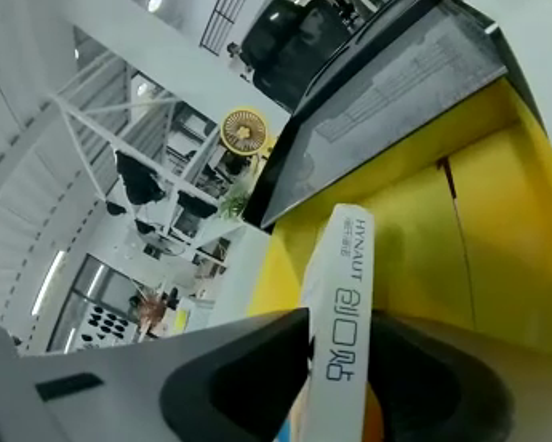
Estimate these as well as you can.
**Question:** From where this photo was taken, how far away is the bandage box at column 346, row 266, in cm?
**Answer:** 10.0 cm

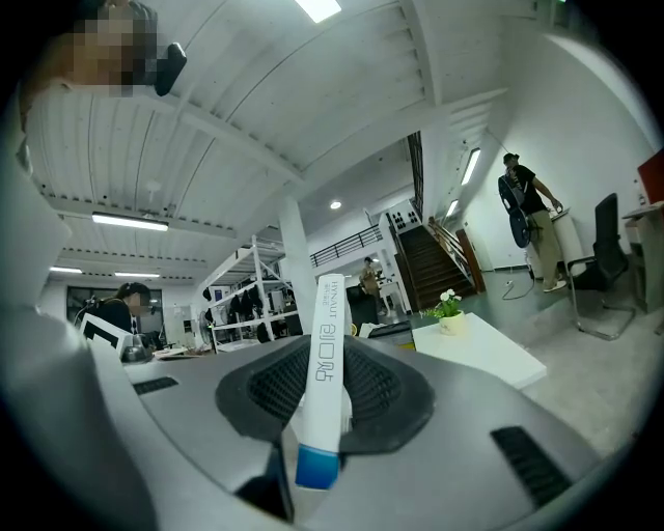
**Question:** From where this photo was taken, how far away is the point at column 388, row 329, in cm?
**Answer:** 70.7 cm

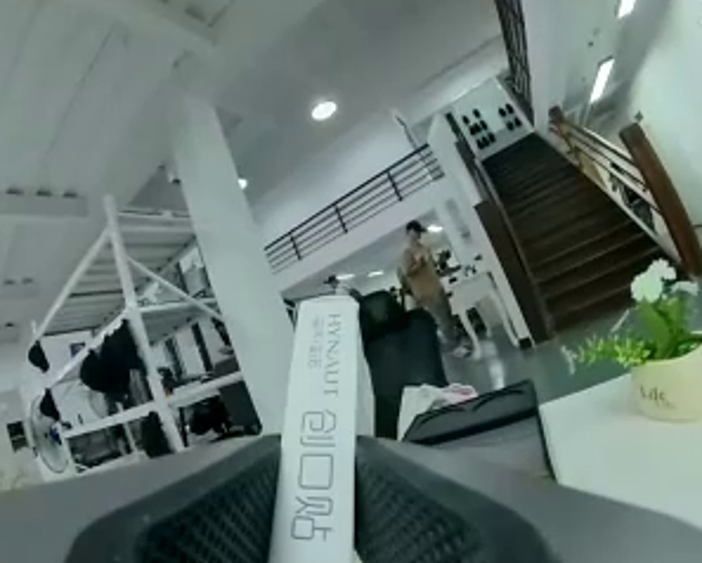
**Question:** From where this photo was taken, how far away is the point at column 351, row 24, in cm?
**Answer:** 522.0 cm

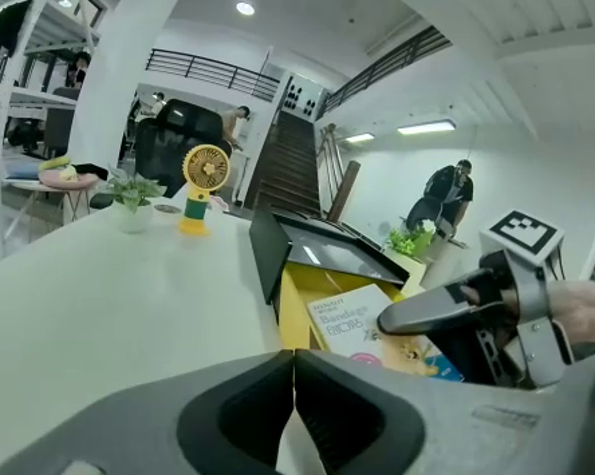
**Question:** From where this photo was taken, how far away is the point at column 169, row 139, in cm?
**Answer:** 88.4 cm

